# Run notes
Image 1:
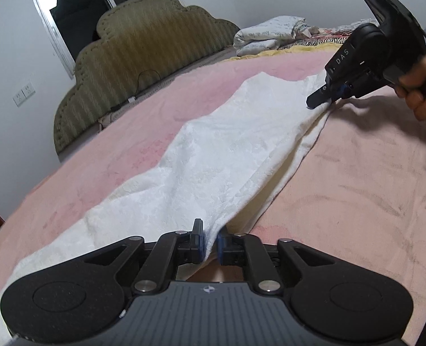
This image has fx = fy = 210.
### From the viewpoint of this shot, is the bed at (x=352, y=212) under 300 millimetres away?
Yes

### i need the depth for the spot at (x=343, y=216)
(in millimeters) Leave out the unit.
134

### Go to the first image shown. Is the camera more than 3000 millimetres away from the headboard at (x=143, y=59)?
No

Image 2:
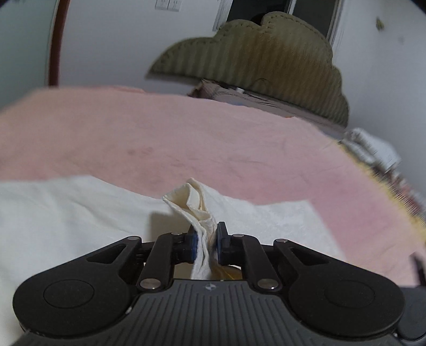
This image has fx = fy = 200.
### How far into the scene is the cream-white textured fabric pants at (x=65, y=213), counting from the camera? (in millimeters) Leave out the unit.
171

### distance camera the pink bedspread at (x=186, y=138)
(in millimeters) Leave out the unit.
438

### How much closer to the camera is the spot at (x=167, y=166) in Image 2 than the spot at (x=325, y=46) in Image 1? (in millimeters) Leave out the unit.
249

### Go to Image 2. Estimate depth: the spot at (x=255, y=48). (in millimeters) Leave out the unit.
1353

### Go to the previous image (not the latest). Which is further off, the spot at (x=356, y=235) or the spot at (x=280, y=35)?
spot at (x=280, y=35)

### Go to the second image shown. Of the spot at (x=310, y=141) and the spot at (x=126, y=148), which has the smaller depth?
spot at (x=126, y=148)

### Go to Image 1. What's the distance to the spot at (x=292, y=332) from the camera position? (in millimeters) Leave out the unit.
41

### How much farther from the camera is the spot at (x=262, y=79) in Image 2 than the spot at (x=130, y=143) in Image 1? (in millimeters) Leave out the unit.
1063

